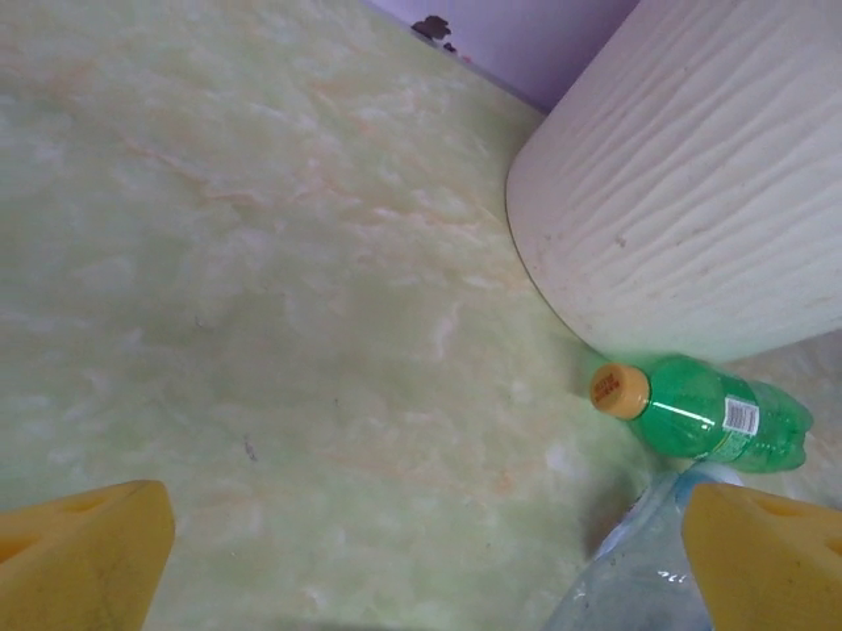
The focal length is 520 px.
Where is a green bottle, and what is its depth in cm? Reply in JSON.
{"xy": [697, 414], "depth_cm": 29.2}
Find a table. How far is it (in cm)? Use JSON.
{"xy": [263, 263], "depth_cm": 26.0}
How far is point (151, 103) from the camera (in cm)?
26.8
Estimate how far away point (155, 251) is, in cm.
23.6
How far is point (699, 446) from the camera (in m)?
0.298
